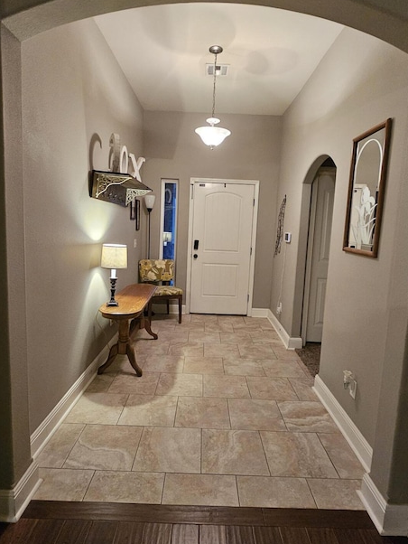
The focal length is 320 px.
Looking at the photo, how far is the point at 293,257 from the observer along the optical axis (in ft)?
12.6

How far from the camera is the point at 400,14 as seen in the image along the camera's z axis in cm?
123

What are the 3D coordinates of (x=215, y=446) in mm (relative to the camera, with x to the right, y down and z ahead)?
(73, 1110, 2093)

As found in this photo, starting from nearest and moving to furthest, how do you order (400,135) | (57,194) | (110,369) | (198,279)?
(400,135) < (57,194) < (110,369) < (198,279)

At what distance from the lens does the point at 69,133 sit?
87.8 inches

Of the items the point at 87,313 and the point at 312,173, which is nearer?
the point at 87,313

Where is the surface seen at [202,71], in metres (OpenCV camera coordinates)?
(-0.01, -2.18, 3.43)

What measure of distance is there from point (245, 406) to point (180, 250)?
2891mm

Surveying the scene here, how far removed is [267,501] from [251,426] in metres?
0.61

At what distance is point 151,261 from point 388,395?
12.2 ft

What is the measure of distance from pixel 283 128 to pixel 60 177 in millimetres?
3562

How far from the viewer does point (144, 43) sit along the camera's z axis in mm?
2884

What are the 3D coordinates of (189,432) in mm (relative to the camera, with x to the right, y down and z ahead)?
(-101, 1085, 2227)

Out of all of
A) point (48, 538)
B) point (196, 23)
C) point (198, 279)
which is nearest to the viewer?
point (48, 538)

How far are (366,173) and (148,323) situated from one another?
283cm

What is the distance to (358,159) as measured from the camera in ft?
7.36

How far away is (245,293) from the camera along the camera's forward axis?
511cm

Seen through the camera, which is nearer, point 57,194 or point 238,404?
point 57,194

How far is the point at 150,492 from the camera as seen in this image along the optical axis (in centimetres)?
173

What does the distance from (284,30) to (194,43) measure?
0.81 metres

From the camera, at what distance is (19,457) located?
159 cm

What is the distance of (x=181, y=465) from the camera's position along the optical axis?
1923mm

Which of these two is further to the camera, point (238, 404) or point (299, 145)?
point (299, 145)
